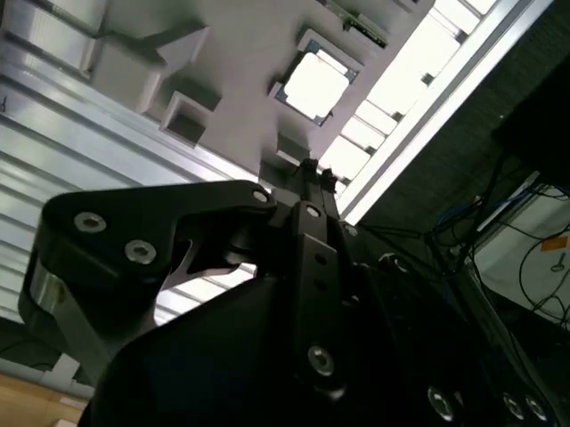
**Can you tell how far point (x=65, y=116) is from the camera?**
About 13.1 in.

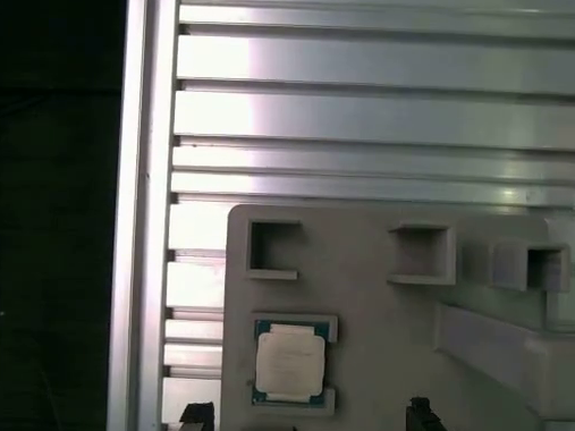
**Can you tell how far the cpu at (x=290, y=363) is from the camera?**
About 11.1 in.

